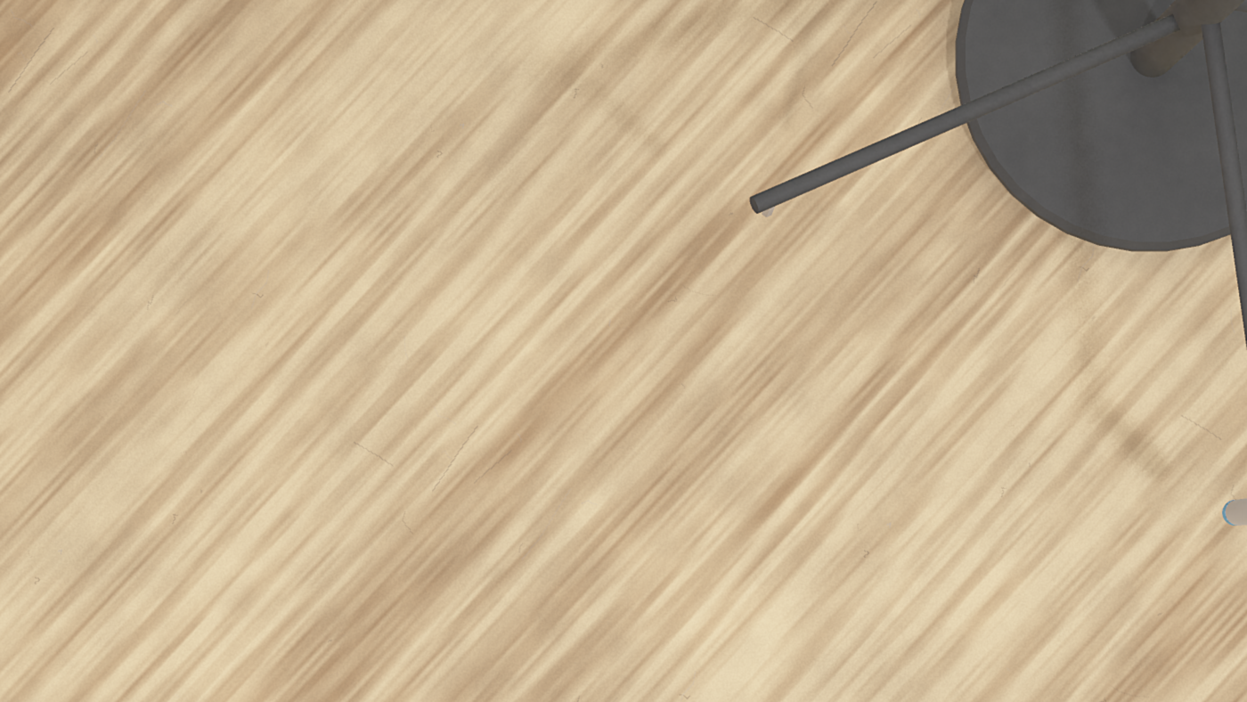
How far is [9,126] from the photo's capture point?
1528mm

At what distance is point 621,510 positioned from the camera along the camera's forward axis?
4.986 ft

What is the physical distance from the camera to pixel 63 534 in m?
1.520

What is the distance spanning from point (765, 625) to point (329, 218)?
0.234 m

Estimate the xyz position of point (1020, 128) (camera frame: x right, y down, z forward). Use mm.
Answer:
(155, -87, 1514)

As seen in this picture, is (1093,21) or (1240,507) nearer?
(1240,507)

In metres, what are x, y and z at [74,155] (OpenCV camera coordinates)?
(-0.216, -0.077, 1.528)

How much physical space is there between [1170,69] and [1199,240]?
2.68 inches

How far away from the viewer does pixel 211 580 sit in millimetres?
1518

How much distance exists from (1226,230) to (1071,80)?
3.30 inches

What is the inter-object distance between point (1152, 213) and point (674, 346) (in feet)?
0.633

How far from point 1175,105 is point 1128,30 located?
0.034m

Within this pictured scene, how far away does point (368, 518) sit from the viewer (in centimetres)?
152.0

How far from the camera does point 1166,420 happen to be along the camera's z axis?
1522 mm

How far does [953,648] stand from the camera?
1.517 meters

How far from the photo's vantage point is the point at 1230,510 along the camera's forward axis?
4.657ft

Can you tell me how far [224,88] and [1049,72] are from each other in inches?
13.49

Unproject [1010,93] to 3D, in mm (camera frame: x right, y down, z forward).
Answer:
(137, -91, 1374)

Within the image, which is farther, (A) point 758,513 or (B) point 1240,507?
(A) point 758,513

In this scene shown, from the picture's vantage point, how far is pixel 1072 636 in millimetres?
1517

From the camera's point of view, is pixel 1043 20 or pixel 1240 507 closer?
pixel 1240 507
